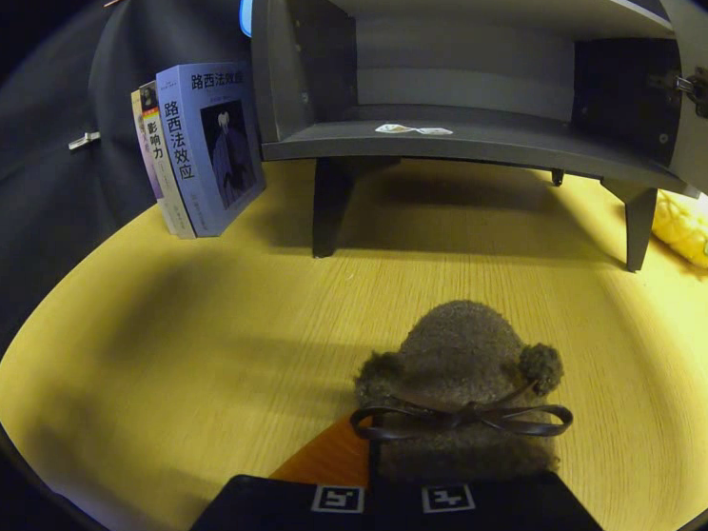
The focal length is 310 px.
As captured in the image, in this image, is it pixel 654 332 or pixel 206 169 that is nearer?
pixel 654 332

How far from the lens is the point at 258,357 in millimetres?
194

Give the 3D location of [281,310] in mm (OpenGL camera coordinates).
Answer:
(-56, -39, -231)

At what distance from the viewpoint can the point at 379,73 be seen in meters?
0.391

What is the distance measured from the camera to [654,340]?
6.04 inches

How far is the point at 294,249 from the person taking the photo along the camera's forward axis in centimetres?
30.5

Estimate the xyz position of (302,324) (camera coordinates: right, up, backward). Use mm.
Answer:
(-38, -48, -216)

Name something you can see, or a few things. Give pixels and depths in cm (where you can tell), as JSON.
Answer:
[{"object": "shoe cabinet", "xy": [466, 145], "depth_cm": 18.3}, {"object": "fuzzy brown slipper", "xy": [458, 377]}]

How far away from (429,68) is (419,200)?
0.245m

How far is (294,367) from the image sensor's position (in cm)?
18.5

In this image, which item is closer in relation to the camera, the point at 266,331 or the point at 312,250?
the point at 266,331

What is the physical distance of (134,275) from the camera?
294 mm

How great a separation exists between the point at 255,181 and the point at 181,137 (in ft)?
0.566

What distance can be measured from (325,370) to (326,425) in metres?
0.042

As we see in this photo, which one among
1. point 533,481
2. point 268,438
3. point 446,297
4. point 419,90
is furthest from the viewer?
point 419,90

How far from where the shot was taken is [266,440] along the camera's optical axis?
0.462 ft

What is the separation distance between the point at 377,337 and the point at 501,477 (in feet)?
0.461

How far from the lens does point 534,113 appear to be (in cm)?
36.8
